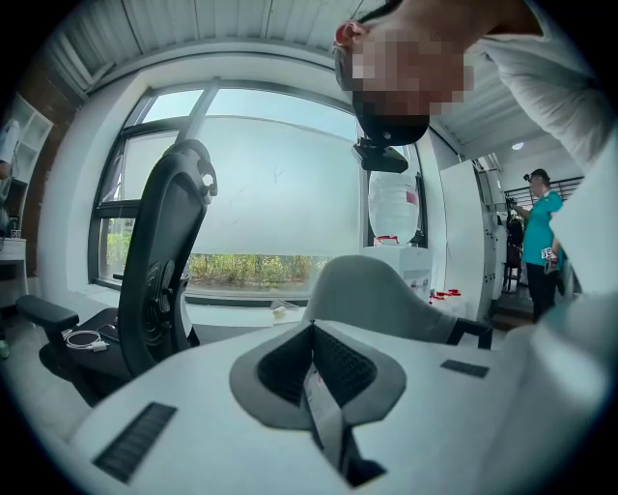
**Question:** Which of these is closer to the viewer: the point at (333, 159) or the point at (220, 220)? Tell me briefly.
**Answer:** The point at (220, 220), it seems.

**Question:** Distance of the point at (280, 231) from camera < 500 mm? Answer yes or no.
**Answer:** No.

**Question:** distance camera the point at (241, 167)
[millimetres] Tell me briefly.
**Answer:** The depth is 1013 mm.

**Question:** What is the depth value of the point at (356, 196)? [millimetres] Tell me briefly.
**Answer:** 1296 mm.

